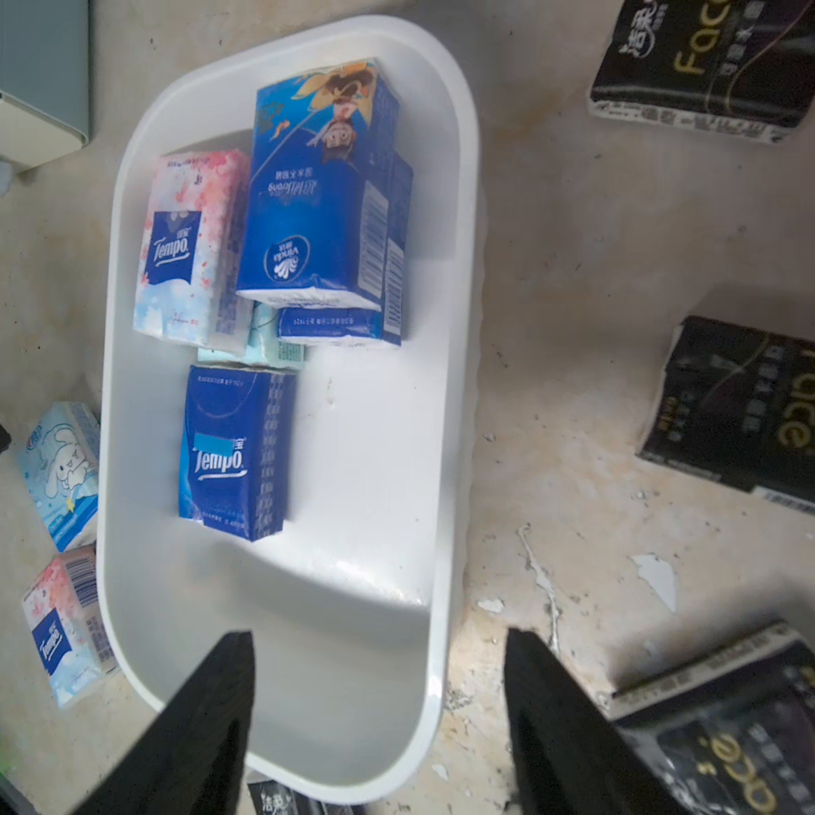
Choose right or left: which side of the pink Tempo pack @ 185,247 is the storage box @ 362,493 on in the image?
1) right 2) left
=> 1)
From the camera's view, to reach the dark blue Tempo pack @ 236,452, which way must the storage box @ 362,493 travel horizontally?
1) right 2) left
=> 2)
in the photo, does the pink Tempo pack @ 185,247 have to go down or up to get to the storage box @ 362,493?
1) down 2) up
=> 1)
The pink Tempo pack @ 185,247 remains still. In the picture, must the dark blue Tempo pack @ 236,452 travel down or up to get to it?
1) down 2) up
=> 2)
